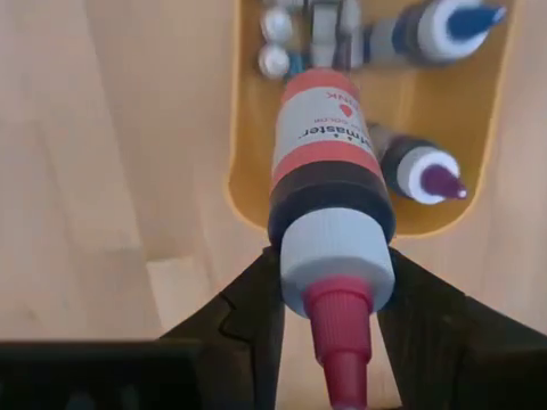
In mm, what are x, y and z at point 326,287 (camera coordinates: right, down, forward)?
(11, 17, 76)

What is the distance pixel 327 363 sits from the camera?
0.069m

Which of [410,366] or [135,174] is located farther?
[135,174]

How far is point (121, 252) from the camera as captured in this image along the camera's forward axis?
0.931 ft

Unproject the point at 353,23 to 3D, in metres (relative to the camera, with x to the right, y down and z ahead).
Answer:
(0.051, -0.115, 0.230)

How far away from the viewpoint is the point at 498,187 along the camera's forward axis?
293 millimetres

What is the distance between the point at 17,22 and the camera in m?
0.232

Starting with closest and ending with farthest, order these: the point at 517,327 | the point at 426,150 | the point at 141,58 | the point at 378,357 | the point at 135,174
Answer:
the point at 517,327
the point at 426,150
the point at 141,58
the point at 135,174
the point at 378,357

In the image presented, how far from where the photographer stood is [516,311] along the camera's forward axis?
13.09 inches

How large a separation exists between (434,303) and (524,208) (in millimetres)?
295

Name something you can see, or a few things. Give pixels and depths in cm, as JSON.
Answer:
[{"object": "red-tipped food coloring bottle", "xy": [329, 181], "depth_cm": 8.9}, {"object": "tray", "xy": [455, 114], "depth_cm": 22.4}]

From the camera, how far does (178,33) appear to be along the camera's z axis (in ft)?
0.790

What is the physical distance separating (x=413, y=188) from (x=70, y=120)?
22.4 cm

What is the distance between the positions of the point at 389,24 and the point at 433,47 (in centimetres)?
5.2

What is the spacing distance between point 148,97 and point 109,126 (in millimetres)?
34

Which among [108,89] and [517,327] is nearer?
[517,327]

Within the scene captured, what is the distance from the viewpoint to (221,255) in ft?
0.956

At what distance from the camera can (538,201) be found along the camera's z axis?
30.0cm
